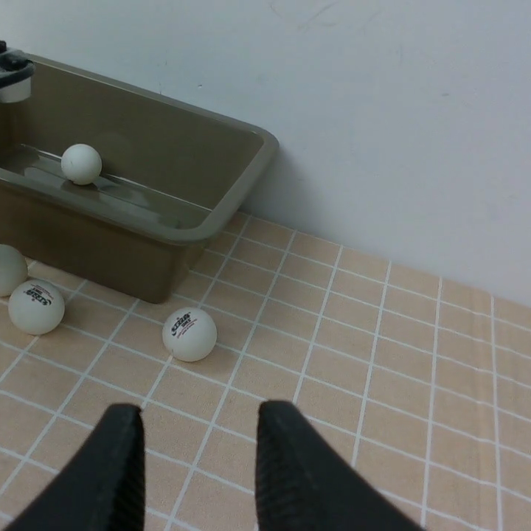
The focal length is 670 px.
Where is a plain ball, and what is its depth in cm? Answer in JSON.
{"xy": [80, 157], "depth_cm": 65.0}
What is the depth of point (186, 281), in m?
0.579
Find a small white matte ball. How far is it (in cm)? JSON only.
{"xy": [1, 271], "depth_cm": 50.0}
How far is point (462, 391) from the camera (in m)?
0.521
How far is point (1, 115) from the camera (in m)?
0.686
